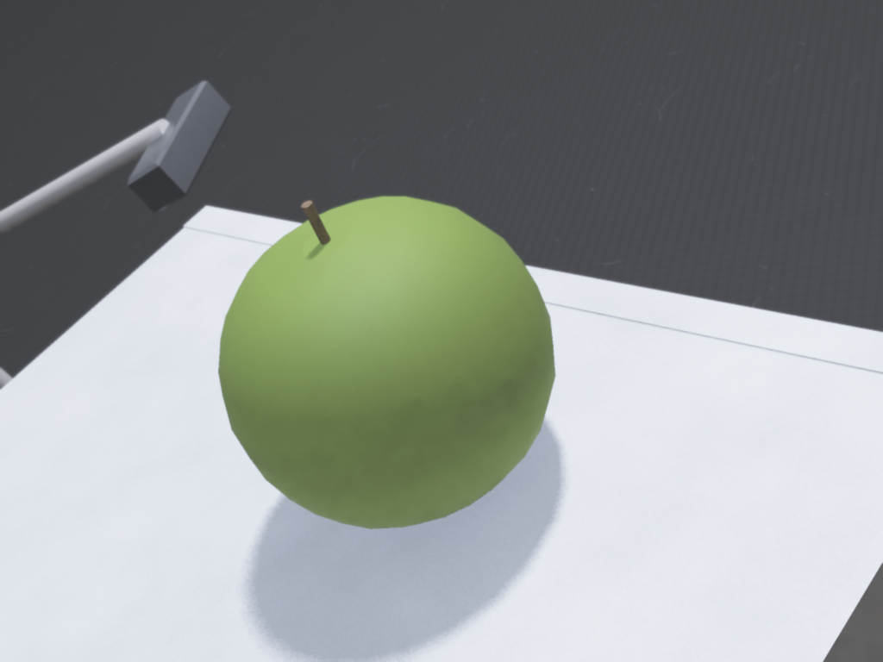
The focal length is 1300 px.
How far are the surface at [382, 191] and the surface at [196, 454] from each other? around 831 mm
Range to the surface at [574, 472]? around 311 mm
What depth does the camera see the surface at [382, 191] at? around 1187 mm
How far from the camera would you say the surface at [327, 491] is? around 284 mm
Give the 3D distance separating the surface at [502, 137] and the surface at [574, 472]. around 897 mm
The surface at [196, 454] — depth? around 371 mm
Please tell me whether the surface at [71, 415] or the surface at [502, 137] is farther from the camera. the surface at [502, 137]
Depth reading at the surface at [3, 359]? around 1205 mm
